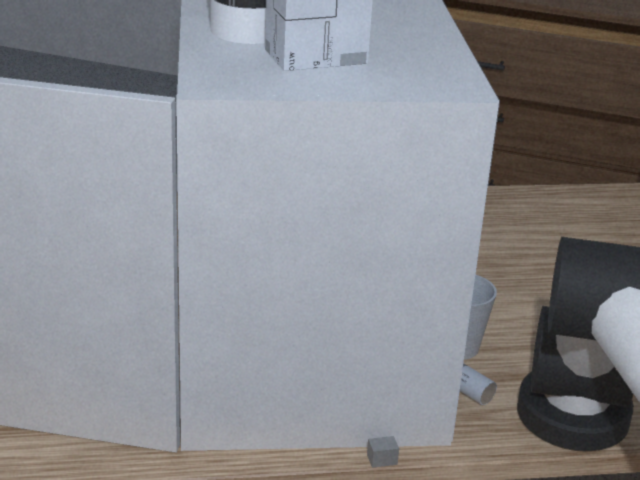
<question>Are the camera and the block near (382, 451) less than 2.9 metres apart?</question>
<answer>yes</answer>
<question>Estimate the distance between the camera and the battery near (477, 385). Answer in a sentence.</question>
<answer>In this image, the depth of the battery near (477, 385) is roughly 1.43 metres.</answer>
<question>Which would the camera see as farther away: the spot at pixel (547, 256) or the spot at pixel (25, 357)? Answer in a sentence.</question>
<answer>Given the spot at pixel (547, 256) and the spot at pixel (25, 357), the farther one from the lens is the spot at pixel (547, 256).</answer>
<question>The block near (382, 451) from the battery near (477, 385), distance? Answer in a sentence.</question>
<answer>In the real scene, the block near (382, 451) and the battery near (477, 385) are separated by 0.18 metres, point to point.</answer>
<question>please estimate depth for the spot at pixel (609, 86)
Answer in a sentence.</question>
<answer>From where the picture was taken, the spot at pixel (609, 86) is about 2.34 metres away.</answer>
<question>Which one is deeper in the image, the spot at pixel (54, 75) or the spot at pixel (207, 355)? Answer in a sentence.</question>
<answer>Of the spot at pixel (207, 355) and the spot at pixel (54, 75), the one with the larger depth is the spot at pixel (54, 75).</answer>
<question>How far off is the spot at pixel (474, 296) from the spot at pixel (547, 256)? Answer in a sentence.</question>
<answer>Taking depth into account, the spot at pixel (547, 256) and the spot at pixel (474, 296) are 0.28 metres apart.</answer>
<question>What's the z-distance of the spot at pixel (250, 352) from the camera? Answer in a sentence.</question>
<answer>The spot at pixel (250, 352) lies at roughly 1.28 metres from the camera.</answer>
